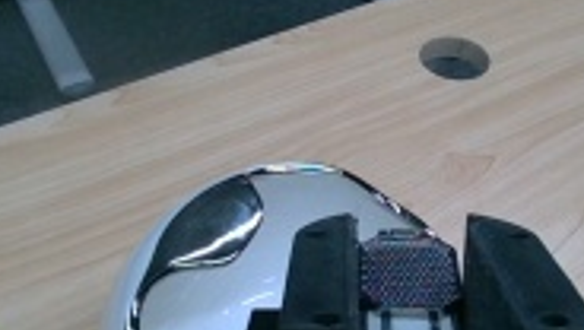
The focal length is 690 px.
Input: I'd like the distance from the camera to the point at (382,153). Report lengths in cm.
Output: ~41.9 cm.
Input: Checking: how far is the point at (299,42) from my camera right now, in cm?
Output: ~49.6 cm.
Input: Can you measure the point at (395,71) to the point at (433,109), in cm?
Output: ~4.4 cm.
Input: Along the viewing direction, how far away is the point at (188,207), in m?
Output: ~0.232 m.
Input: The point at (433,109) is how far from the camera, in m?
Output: ~0.448 m.
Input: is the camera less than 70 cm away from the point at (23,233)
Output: Yes.
